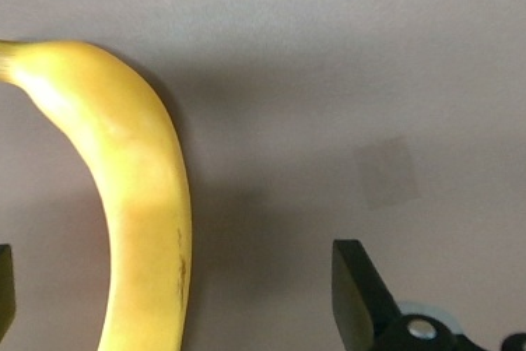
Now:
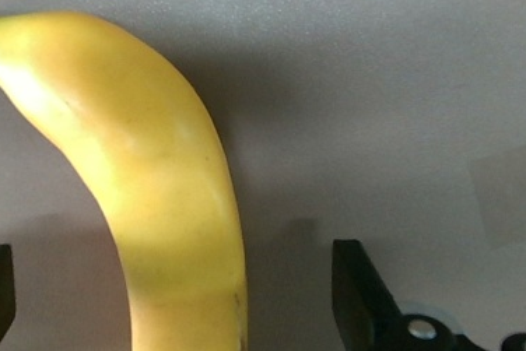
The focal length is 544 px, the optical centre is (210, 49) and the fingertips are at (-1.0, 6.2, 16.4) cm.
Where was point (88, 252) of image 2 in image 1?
[84, 208]
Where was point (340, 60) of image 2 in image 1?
[263, 75]
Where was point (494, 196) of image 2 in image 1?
[371, 173]
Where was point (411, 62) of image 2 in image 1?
[314, 77]
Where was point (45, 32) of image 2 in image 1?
[58, 56]
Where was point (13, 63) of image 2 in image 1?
[35, 76]
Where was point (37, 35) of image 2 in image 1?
[52, 58]
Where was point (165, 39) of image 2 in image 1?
[140, 59]
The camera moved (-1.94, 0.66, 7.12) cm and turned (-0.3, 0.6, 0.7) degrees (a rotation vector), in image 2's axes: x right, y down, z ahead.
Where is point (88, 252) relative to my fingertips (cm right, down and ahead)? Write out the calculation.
In image 1: (84, 208)
Lens distortion: small
With the camera's turn undone = (84, 208) rotated by (0.3, -0.6, -0.7) degrees = (80, 207)
Disparity in y = 207 - 252 = -45 px
Pixels from centre = 207 - 49 = 158 px
Depth = (focal length × move down - pixels from centre × move ahead) / disparity = (544 × 0.66 - 158 × 7.12) / (-45) = (359.04 - 1124.96) / (-45) = -765.92 / (-45) = 17.0 cm
Right of the camera = (x - centre x) × depth / focal length = (88 - 210) × 17.0 / 544 = -3.8 cm
Down from the camera = (y - centre y) × depth / focal length = (252 - 49) × 17.0 / 544 = 6.3 cm
From the fingertips = (right, down, depth) - fingertips = (-3.8, 6.3, 17.0) - (-1.0, 6.2, 16.4) = (-2.8, 0.1, 0.6) cm
Would closing now pinch that exact spot? maybe
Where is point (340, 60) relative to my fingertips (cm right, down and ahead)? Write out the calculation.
In image 1: (263, 75)
Lens distortion: small
With the camera's turn undone = (263, 75) rotated by (0.3, -0.6, -0.7) degrees = (258, 72)
Disparity in x = 258 - 340 = -82 px
Pixels from centre = 258 - 210 = 48 px
Depth = (focal length × move right - pixels from centre × move ahead) / disparity = (544 × (-1.94) - 48 × 7.12) / (-82) = (-1055.36 - 341.76) / (-82) = -1397.12 / (-82) = 17.0 cm
Right of the camera = (x - centre x) × depth / focal length = (340 - 210) × 17.0 / 544 = 4.1 cm
Down from the camera = (y - centre y) × depth / focal length = (60 - 49) × 17.0 / 544 = 0.3 cm
From the fingertips = (right, down, depth) - fingertips = (4.1, 0.3, 17.0) - (-1.0, 6.2, 16.4) = (5.1, -5.9, 0.6) cm
Would closing now pinch that exact spot? no
